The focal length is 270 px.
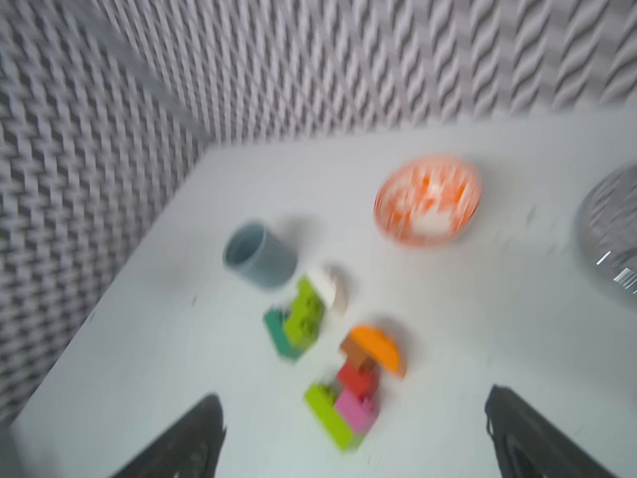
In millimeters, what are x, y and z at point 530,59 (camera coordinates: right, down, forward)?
(263, -207, 322)

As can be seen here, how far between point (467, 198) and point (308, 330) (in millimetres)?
221

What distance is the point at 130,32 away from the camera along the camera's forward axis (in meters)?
0.621

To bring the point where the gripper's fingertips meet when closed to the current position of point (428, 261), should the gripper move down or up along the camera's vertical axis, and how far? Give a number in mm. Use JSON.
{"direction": "up", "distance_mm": 30}

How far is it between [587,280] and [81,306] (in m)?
0.924

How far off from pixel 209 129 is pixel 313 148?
15.93 inches

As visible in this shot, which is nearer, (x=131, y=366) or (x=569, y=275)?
(x=569, y=275)

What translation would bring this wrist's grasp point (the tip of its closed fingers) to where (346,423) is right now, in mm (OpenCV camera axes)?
(15, 103, 146)

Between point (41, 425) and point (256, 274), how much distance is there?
493 mm

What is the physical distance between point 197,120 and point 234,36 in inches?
12.59

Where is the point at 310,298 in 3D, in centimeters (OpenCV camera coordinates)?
(-0.7, 6.8, 32.1)

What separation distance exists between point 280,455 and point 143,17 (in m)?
0.754

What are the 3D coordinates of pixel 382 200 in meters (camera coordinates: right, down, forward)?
(0.079, -0.043, 0.319)

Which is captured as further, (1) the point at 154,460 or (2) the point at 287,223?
(2) the point at 287,223

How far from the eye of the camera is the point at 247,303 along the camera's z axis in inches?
15.75

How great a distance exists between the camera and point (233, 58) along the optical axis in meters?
0.552

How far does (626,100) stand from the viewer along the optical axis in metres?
0.289

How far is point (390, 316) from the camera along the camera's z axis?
0.949ft

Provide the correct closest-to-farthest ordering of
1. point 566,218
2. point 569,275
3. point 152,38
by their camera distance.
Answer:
point 569,275 → point 566,218 → point 152,38

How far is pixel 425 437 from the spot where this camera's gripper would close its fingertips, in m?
0.189

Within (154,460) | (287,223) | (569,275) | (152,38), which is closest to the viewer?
(154,460)

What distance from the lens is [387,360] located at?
24.4cm

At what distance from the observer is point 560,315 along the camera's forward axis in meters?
0.218

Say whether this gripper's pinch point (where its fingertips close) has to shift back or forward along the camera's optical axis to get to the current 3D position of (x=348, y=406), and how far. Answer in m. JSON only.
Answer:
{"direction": "forward", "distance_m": 0.151}

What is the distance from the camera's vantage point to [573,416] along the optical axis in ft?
0.604

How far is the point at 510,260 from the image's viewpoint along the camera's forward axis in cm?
25.9
